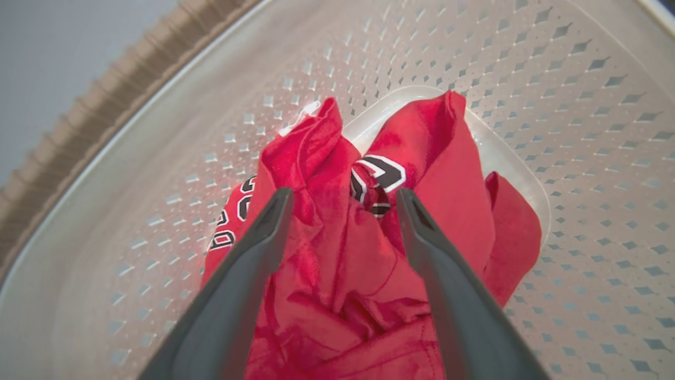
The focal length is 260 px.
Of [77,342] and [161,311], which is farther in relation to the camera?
[161,311]

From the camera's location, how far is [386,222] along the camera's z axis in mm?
125

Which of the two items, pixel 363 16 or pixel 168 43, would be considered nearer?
pixel 168 43

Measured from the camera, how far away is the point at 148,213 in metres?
0.107

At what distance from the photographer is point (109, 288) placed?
102 millimetres

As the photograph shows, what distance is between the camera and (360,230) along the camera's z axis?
12.3cm

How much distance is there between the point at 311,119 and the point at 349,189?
0.160 ft

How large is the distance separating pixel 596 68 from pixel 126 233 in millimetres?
237

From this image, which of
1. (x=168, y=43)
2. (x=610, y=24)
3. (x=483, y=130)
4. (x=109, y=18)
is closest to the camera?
(x=168, y=43)

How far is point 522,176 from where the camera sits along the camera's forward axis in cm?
20.3

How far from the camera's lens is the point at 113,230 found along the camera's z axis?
9.6 cm

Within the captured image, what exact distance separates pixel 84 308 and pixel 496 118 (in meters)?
0.256

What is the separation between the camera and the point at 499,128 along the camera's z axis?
19.4 centimetres

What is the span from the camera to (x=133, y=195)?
0.313 feet

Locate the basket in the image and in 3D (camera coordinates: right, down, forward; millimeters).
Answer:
(158, 159), at (-67, -8, 95)

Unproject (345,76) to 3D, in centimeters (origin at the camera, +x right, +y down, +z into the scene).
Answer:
(0.5, -6.2, 15.2)

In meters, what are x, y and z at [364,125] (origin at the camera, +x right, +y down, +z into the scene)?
(0.021, -0.043, 0.196)

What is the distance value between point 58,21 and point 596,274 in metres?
0.491
